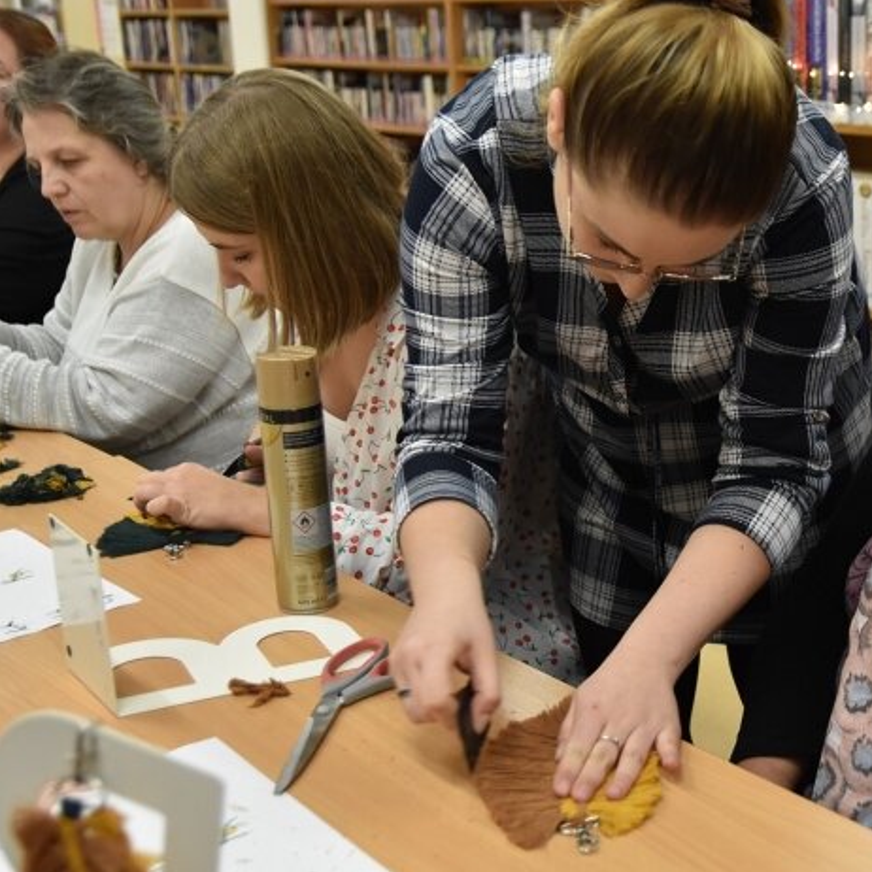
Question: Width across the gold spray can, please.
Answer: ~0.05 m

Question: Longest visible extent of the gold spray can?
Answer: ~0.23 m

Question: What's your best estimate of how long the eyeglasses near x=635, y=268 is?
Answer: ~0.15 m

